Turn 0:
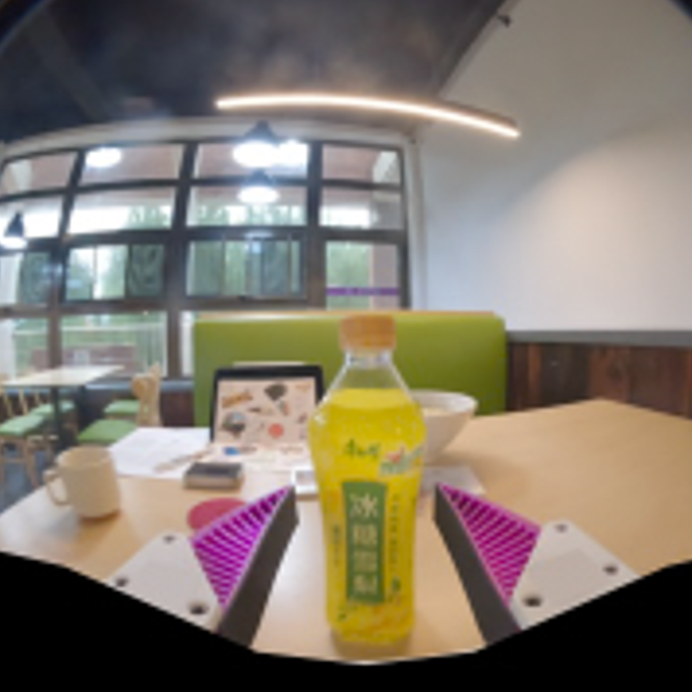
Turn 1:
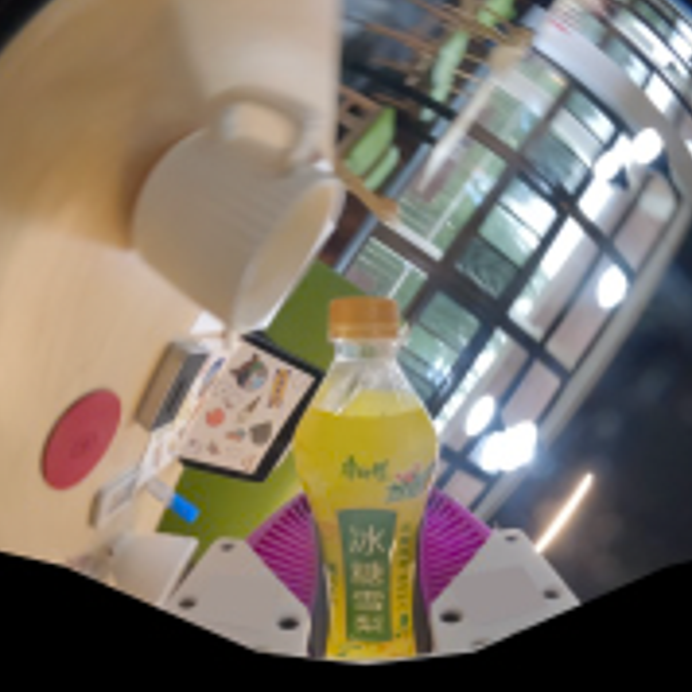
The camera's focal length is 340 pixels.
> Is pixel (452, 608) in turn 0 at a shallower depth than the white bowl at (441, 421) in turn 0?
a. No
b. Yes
b
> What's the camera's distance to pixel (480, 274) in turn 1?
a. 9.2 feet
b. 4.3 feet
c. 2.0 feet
a
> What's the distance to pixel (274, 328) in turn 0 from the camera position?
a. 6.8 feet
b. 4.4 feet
b
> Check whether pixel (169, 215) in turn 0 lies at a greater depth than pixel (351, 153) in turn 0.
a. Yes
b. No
b
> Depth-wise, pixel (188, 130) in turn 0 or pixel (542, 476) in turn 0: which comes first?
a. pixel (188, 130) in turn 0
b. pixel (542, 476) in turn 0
b
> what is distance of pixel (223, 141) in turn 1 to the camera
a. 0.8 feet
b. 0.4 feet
b
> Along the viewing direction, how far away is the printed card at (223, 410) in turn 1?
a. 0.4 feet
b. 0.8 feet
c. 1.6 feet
c
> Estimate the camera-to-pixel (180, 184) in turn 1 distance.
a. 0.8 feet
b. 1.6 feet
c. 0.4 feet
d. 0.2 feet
c
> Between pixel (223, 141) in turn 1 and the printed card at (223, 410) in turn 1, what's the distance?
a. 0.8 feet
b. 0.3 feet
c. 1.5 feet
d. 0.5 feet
c
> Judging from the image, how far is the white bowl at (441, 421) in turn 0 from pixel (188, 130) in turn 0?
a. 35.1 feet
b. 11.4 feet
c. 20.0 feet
b
